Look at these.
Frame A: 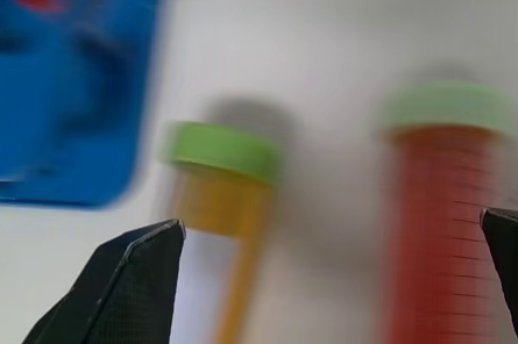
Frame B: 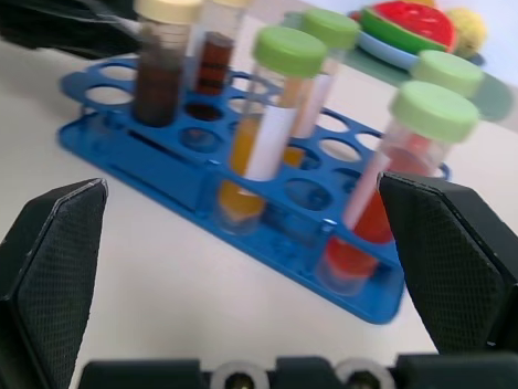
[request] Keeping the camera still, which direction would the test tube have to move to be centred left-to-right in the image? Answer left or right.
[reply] right
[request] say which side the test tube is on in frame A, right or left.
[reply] right
